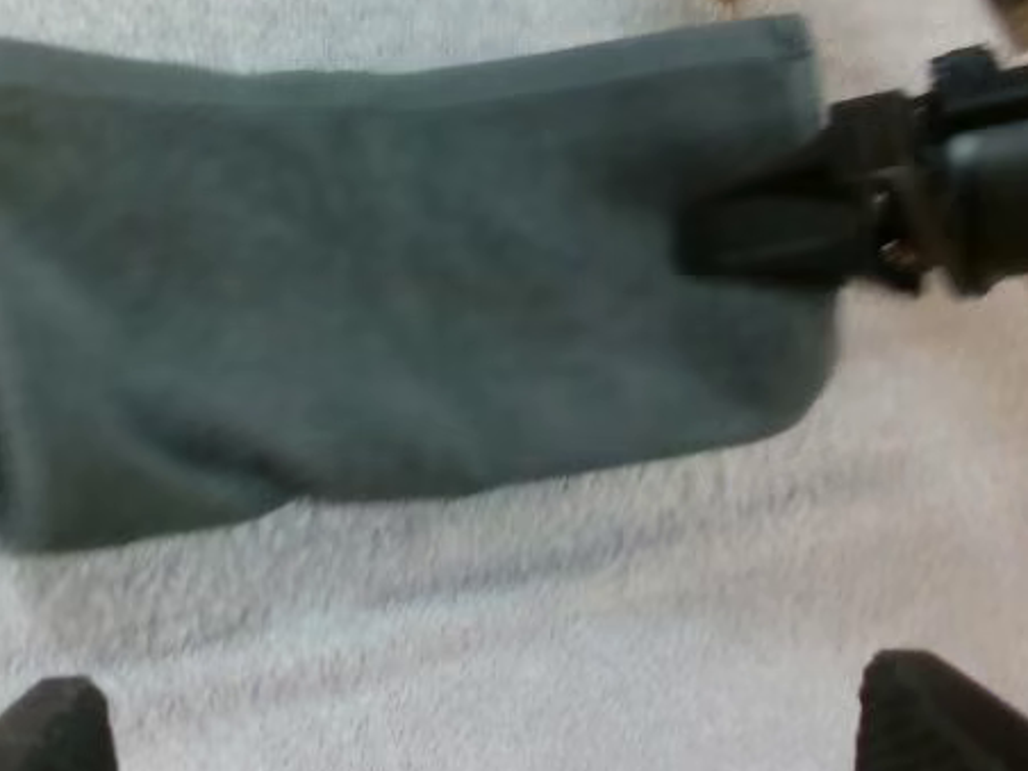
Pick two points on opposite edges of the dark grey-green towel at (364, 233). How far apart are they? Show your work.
Physical span: about 14.0 cm
Edges: (361, 74), (369, 500)
Apparent span = sqrt((369 - 361)^2 + (500 - 74)^2) = 426 px
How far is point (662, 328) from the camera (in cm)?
46.8
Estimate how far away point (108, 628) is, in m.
0.374
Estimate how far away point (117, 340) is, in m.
0.388
